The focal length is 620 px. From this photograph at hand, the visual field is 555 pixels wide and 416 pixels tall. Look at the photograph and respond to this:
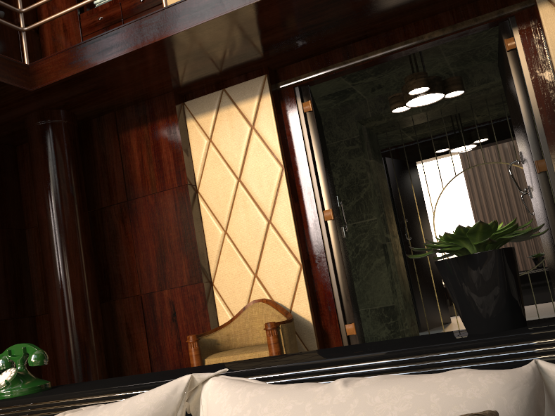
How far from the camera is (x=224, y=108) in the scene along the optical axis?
386 centimetres

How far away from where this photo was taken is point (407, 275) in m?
5.25

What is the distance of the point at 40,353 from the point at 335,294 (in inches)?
89.5

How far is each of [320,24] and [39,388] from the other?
2446 mm

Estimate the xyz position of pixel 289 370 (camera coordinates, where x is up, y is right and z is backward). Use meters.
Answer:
(-0.31, 0.02, -1.21)

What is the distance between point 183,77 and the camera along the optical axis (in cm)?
373

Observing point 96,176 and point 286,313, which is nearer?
point 286,313

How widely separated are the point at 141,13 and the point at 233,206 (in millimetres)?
1539

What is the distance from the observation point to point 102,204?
4.05 meters

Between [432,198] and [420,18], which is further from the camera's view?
[432,198]

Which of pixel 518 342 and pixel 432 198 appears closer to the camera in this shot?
pixel 518 342

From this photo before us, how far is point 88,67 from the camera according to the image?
3.35m

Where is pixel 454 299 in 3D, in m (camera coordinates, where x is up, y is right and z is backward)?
(-0.17, 0.34, -1.20)

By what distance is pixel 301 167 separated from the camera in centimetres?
377

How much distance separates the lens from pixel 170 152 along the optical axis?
388 cm

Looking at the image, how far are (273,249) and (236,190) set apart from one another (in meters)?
0.43

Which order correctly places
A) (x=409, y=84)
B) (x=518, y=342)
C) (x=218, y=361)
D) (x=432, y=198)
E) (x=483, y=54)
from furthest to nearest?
1. (x=432, y=198)
2. (x=483, y=54)
3. (x=409, y=84)
4. (x=218, y=361)
5. (x=518, y=342)

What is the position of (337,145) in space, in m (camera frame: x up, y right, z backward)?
(0.52, 0.50, -5.24)

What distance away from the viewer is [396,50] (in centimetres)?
358

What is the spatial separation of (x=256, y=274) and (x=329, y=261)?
1.44 ft

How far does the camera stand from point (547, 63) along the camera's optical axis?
3280 millimetres

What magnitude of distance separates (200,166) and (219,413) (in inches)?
117

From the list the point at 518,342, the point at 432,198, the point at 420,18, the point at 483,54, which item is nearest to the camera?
the point at 518,342
